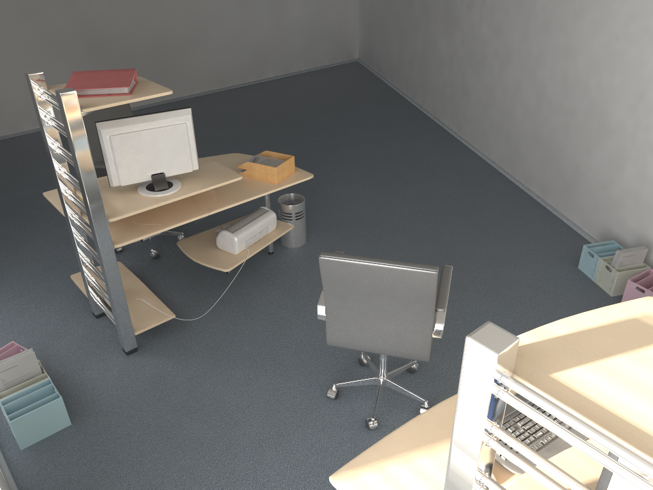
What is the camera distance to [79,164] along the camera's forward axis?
273 centimetres

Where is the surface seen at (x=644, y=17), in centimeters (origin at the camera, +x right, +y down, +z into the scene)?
(205, -147, 365)

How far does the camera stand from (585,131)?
4348mm

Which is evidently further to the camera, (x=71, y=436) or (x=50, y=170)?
(x=50, y=170)

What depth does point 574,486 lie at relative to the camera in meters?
1.03

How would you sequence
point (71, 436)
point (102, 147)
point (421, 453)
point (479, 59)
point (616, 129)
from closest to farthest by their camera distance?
point (421, 453) < point (71, 436) < point (102, 147) < point (616, 129) < point (479, 59)

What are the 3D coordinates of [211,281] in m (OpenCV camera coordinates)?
(-0.82, 0.26, 4.01)

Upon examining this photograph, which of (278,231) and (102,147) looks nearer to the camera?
(102,147)

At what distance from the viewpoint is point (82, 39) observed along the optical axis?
678 cm

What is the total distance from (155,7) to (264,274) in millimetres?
4810

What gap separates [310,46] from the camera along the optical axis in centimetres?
903

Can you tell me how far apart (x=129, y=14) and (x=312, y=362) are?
18.6 ft

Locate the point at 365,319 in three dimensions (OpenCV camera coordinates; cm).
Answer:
(17, 33, 253)

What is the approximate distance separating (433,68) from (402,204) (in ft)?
8.63

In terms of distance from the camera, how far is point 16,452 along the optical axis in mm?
2768

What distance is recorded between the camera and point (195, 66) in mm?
7862

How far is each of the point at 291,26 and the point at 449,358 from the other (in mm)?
6782

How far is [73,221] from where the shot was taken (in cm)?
331

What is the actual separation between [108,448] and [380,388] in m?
1.39

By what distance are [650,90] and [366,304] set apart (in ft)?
8.55

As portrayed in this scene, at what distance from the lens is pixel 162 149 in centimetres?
318

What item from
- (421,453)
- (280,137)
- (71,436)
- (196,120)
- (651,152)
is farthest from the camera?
(196,120)

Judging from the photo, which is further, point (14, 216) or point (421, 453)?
point (14, 216)
